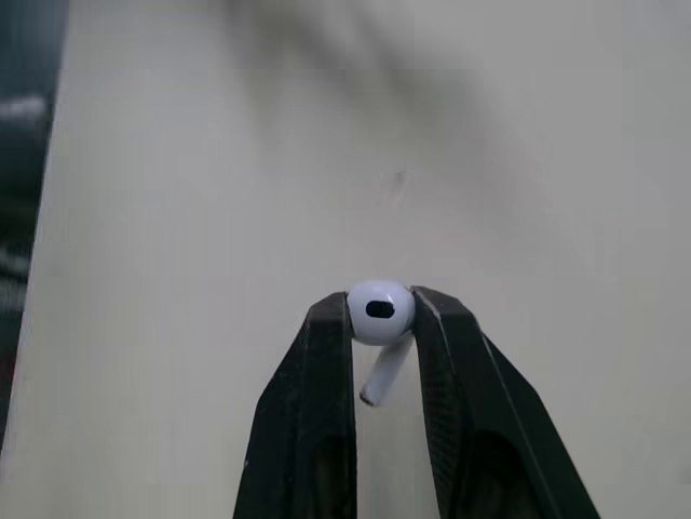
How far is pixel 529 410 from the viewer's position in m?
0.064

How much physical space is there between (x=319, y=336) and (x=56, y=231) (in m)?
0.183

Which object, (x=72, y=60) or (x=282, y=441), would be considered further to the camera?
(x=72, y=60)

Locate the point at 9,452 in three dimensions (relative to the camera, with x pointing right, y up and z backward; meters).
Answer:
(-0.131, -0.073, -0.161)

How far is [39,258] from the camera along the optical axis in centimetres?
19.2

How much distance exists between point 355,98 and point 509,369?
0.203 meters

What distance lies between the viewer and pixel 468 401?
6.3cm

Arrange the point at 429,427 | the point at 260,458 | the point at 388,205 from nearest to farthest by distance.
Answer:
1. the point at 260,458
2. the point at 429,427
3. the point at 388,205

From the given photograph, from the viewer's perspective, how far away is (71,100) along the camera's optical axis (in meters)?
0.225

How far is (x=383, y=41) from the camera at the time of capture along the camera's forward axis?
255 millimetres

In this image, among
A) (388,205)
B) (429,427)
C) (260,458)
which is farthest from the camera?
(388,205)

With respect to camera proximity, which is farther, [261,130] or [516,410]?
[261,130]

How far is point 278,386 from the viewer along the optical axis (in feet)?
0.227

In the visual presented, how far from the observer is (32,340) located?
0.590 ft

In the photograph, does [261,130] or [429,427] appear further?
[261,130]

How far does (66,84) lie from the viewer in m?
0.228

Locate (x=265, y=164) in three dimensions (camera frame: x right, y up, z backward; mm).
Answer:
(-42, 50, -215)

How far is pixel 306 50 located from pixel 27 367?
8.49 inches

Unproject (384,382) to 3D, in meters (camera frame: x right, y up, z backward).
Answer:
(0.010, -0.030, -0.107)

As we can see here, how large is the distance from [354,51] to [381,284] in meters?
0.203

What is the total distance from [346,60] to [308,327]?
8.42 inches

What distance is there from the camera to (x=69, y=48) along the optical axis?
23.6 cm

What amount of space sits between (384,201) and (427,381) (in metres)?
0.140
